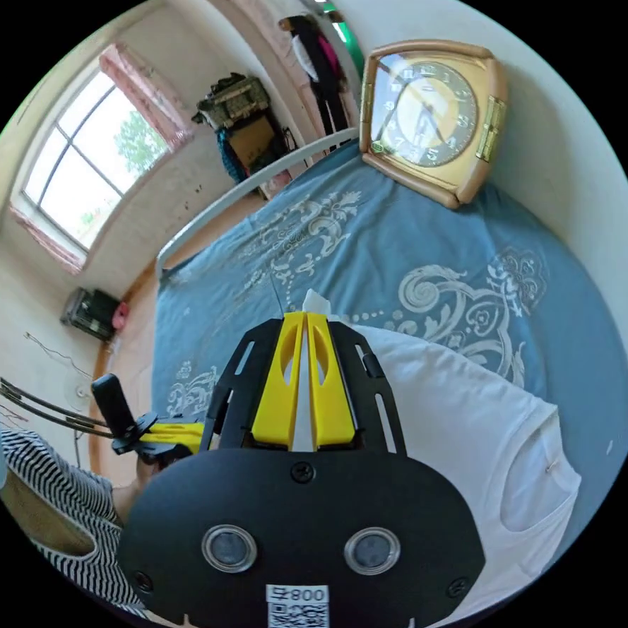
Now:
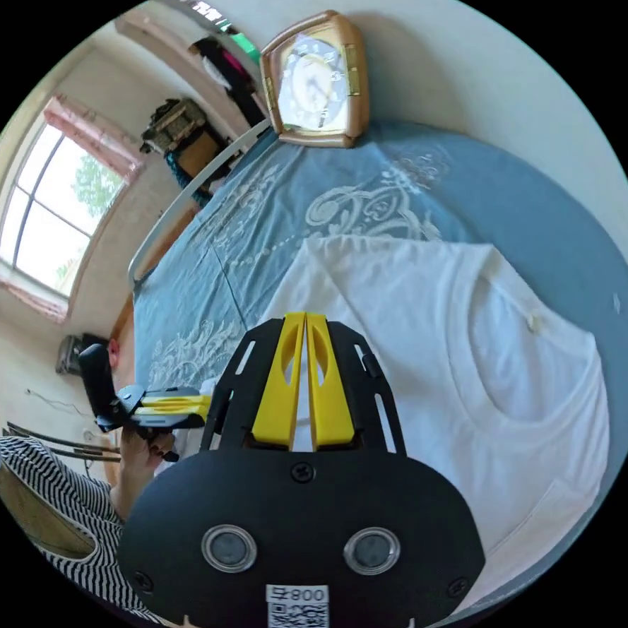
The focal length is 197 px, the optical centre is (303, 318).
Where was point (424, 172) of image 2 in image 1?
[527, 286]
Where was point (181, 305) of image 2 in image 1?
[221, 332]
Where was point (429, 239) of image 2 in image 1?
[515, 375]
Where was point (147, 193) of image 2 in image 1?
[189, 165]
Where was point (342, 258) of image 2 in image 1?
[437, 372]
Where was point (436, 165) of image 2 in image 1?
[537, 279]
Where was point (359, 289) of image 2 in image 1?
[447, 417]
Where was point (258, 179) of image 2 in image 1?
[333, 203]
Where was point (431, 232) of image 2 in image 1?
[518, 367]
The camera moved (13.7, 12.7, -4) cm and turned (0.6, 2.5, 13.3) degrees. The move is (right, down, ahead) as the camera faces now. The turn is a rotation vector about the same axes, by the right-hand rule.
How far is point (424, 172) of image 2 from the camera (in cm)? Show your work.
Same point in image 1: (527, 286)
Lens distortion: too large to triangulate
Depth ≈ 25.5 cm
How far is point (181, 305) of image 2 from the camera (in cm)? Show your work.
Same point in image 1: (221, 332)
Lens distortion: too large to triangulate
Depth ≈ 50.3 cm
